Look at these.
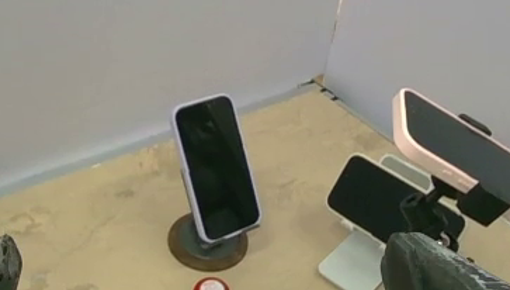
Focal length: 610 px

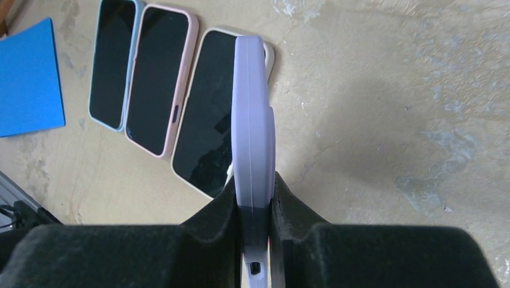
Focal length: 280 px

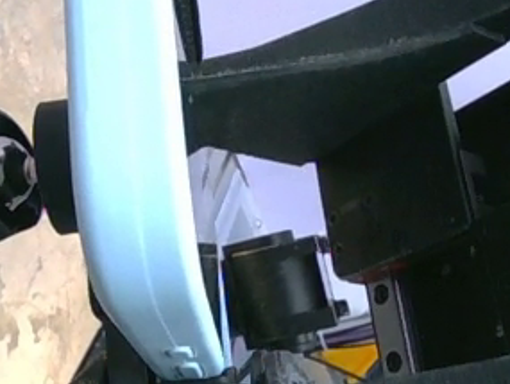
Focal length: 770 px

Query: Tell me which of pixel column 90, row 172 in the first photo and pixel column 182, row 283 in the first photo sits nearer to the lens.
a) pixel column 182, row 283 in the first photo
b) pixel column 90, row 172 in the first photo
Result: a
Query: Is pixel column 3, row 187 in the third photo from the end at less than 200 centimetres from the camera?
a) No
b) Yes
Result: b
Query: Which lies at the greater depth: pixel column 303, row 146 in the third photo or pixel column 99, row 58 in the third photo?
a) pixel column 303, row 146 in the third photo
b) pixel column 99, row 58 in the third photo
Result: a
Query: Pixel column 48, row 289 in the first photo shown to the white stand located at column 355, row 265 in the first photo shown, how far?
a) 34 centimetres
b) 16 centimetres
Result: a
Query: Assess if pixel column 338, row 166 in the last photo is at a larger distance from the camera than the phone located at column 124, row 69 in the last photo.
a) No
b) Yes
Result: b
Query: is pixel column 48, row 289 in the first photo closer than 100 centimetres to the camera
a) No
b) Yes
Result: b
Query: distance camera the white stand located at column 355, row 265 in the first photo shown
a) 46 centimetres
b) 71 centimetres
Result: b
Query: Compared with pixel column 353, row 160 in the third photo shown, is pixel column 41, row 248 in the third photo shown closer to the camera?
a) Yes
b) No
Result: b
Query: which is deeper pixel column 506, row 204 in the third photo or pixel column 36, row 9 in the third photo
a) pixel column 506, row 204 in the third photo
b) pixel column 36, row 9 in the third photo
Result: b
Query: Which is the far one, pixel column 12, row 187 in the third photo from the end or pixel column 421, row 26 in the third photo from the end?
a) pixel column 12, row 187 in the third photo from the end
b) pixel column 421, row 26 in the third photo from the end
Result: b
